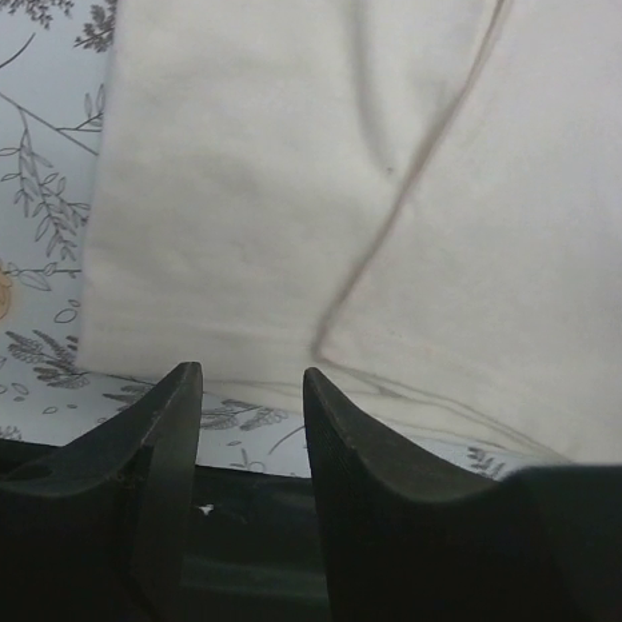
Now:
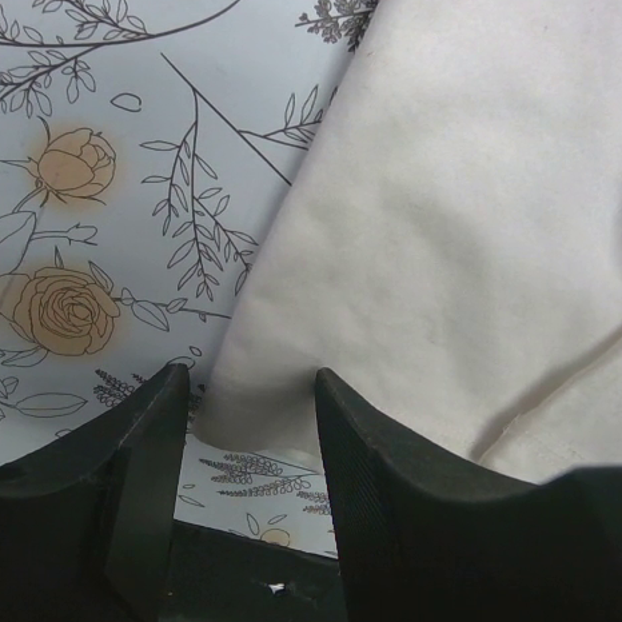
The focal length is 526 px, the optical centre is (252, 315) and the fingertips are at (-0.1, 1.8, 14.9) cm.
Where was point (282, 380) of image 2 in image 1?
[140, 312]
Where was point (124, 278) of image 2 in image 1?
[7, 255]
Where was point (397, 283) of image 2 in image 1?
[200, 219]
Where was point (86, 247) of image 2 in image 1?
out of view
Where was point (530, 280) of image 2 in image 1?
[305, 195]
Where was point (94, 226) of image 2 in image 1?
out of view
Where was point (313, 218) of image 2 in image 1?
[117, 181]
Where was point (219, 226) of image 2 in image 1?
[63, 201]
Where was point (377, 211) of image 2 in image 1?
[164, 165]
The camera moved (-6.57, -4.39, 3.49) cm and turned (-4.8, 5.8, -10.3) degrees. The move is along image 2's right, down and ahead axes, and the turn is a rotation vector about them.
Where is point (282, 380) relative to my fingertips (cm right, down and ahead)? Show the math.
Same point in image 1: (140, 312)
Lens distortion: small
With the camera's turn undone = (140, 312) rotated by (4.8, -5.8, 10.3) degrees = (89, 242)
Disparity in x = 89 − 282 = -193 px
Pixels from centre = 89 − 252 = -163 px
Depth = (focal length × move right − pixels from centre × move ahead) ÷ disparity = (526 × (-6.57) − (-163) × 3.49) ÷ (-193) = (-3455.82 − (-568.87)) ÷ (-193) = -2886.95 ÷ (-193) = 15.0 cm
Right of the camera = (x − centre x) × depth ÷ focal length = (282 − 252) × 15.0 ÷ 526 = 0.9 cm
Down from the camera = (y − centre y) × depth ÷ focal length = (380 − 315) × 15.0 ÷ 526 = 1.9 cm
From the fingertips = (right, down, depth) − fingertips = (0.9, 1.9, 15.0) − (-0.1, 1.8, 14.9) = (1.0, 0.1, 0.1) cm
Between the fingers? yes
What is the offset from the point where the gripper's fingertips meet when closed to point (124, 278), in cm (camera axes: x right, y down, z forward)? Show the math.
Same point in image 1: (7, 255)
Lens distortion: small
With the camera's turn undone = (7, 255) rotated by (4.8, -5.8, 10.3) degrees = (-46, 154)
Disparity in x = -46 − 124 = -170 px
Pixels from centre = -46 − 252 = -298 px
Depth = (focal length × move right − pixels from centre × move ahead) ÷ disparity = (526 × (-6.57) − (-298) × 3.49) ÷ (-170) = (-3455.82 − (-1040.02)) ÷ (-170) = -2415.8 ÷ (-170) = 14.2 cm
Right of the camera = (x − centre x) × depth ÷ focal length = (124 − 252) × 14.2 ÷ 526 = -3.5 cm
Down from the camera = (y − centre y) × depth ÷ focal length = (278 − 315) × 14.2 ÷ 526 = -1.0 cm
From the fingertips = (right, down, depth) − fingertips = (-3.5, -1.0, 14.2) − (-0.1, 1.8, 14.9) = (-3.4, -2.8, -0.7) cm
Between the fingers? no
